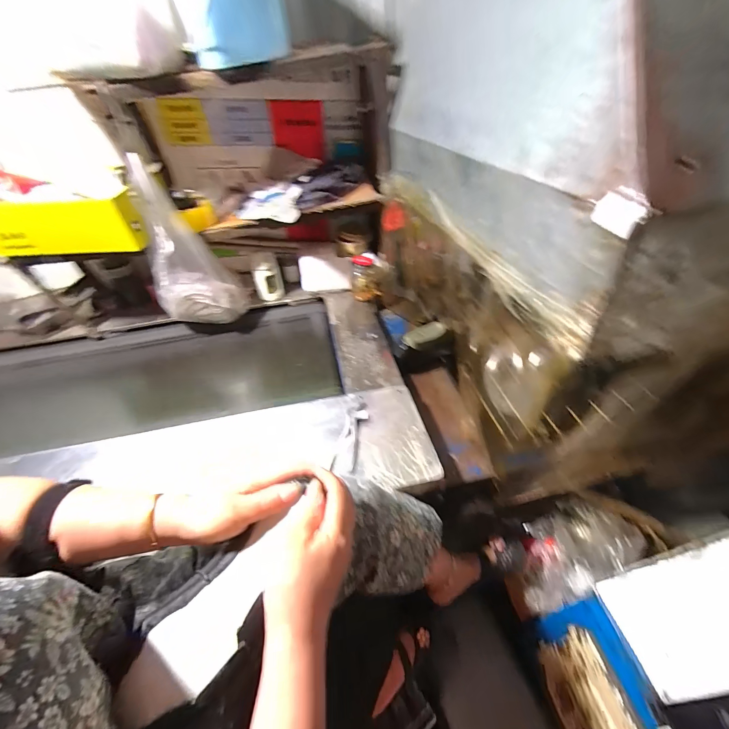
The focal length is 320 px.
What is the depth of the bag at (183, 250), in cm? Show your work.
Edge pixels: (125, 155), (249, 309)
True size ≈ 49.1 cm
Apparent size = √((249 - 125)² + (309 - 155)²) = 198 px
Depth = focal length × true size / apparent size = 320 × 49.1 / 198 = 79.4 cm
